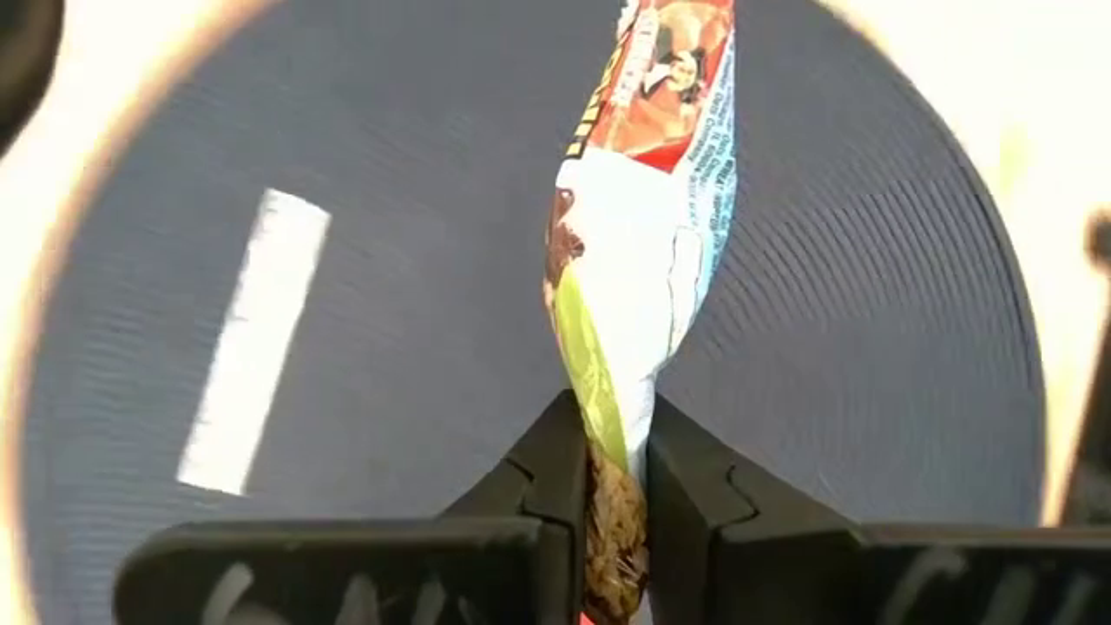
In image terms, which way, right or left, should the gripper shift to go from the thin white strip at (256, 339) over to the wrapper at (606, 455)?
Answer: Right.
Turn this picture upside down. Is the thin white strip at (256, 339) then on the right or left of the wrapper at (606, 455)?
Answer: Right.
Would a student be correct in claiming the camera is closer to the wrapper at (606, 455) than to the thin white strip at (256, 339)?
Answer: Yes.
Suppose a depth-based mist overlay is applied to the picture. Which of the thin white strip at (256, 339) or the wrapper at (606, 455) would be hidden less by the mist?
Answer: The wrapper.
